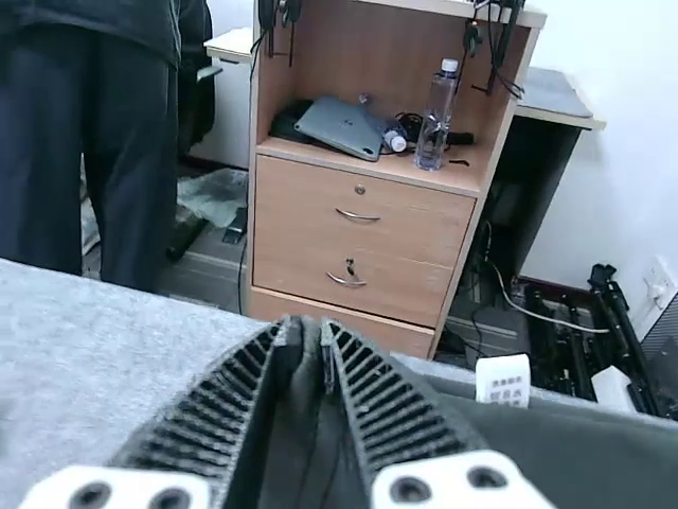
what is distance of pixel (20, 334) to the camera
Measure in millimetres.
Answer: around 419 mm
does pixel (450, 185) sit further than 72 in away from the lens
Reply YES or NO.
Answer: NO
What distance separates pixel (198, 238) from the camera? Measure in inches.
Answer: around 69.8 in
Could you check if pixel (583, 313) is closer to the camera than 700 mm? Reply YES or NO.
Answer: NO
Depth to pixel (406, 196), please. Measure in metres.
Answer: around 1.045 m
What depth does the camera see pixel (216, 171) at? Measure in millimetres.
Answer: around 2061 mm
